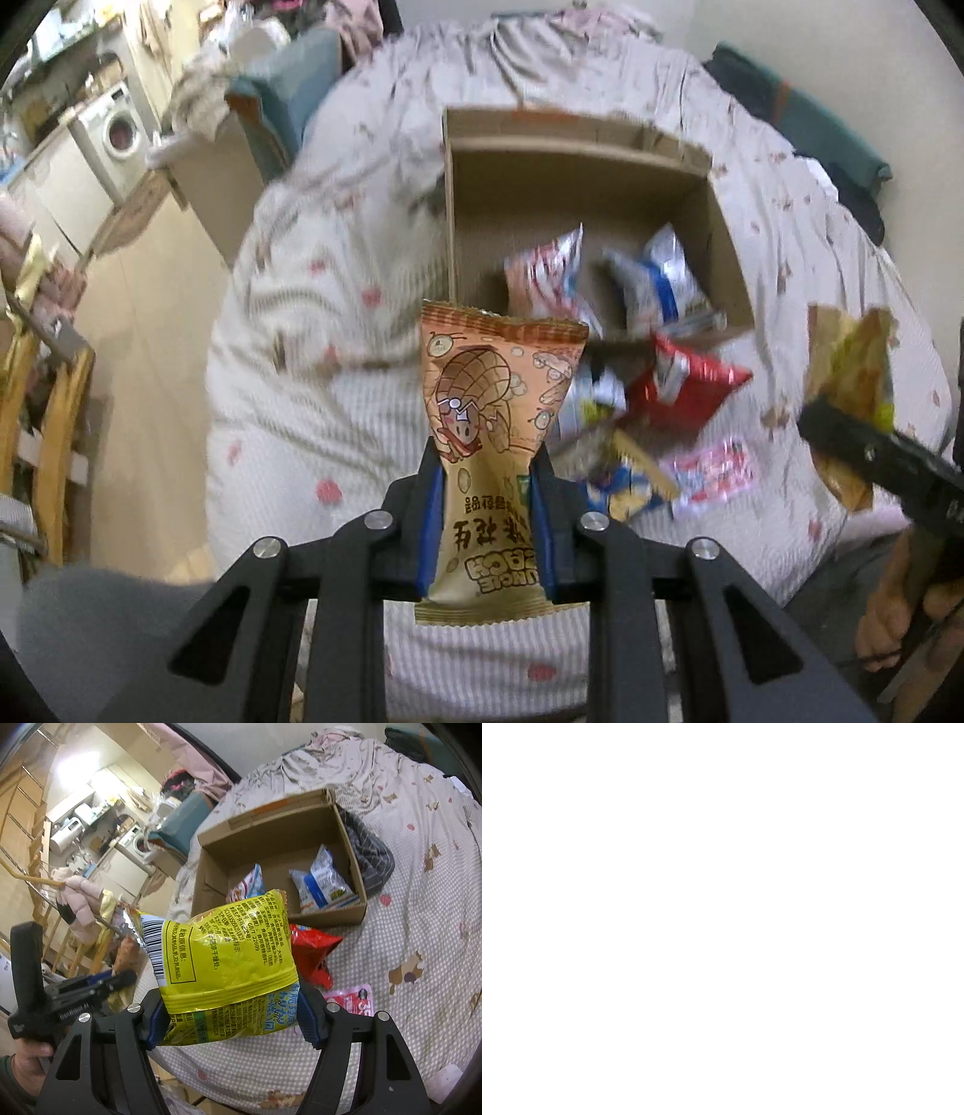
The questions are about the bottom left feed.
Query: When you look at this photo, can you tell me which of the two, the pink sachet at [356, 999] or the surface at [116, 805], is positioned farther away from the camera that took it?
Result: the surface at [116, 805]
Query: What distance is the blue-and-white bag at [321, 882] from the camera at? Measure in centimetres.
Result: 26.0 centimetres
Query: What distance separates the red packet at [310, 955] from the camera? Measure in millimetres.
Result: 195 millimetres
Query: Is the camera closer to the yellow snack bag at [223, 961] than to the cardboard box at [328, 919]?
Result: yes
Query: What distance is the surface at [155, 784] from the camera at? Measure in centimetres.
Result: 254.5 centimetres
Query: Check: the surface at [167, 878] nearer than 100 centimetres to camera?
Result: no
